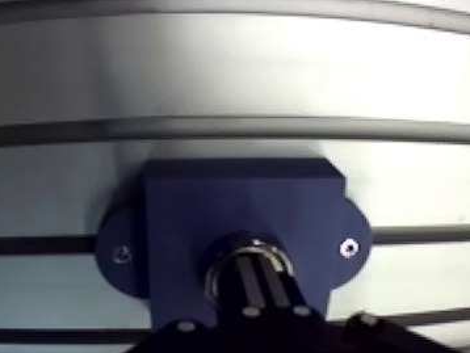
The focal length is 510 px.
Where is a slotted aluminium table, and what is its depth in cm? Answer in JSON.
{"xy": [134, 82], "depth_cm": 18.6}
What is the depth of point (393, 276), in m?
0.225
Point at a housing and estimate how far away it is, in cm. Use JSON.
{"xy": [240, 201], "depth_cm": 18.4}
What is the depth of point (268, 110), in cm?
19.1
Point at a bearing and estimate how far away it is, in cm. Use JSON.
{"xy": [244, 244], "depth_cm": 18.5}
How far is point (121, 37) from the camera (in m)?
0.179
